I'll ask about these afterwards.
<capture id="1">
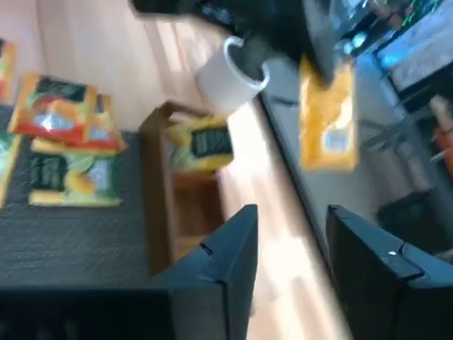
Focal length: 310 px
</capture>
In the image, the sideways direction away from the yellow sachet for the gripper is left.
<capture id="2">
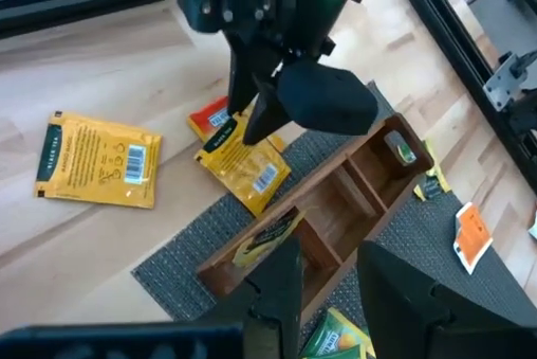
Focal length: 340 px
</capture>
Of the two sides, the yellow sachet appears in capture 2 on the left.
